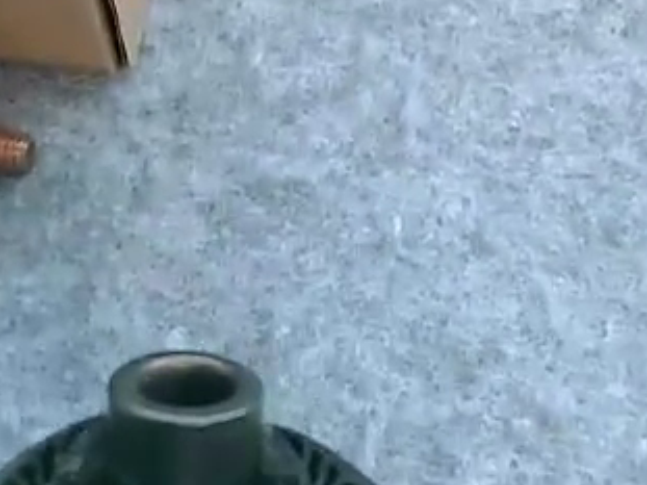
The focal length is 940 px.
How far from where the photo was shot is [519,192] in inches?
7.44

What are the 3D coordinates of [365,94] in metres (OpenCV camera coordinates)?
(0.008, -0.030, 0.196)

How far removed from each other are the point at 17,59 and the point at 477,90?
95 millimetres

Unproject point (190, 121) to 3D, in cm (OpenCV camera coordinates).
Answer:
(-2.7, -2.5, 19.3)

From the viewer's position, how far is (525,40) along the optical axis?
20.2 centimetres

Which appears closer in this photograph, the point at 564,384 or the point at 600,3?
the point at 564,384

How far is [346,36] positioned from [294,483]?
0.379ft

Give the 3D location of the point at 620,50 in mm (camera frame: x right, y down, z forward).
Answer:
(61, -40, 202)

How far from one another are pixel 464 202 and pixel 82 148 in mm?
77

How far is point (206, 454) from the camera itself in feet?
0.346

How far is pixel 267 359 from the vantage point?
0.174m

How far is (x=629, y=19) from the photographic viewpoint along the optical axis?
205 mm

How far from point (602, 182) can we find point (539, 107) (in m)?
0.020

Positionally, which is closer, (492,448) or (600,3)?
(492,448)

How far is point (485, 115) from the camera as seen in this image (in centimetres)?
19.5

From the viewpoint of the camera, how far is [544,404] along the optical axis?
0.174 metres

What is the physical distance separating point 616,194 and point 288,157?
65 mm

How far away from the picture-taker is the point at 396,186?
18.8cm

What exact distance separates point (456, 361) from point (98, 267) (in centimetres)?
7.0

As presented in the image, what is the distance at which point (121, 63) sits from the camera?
195 mm
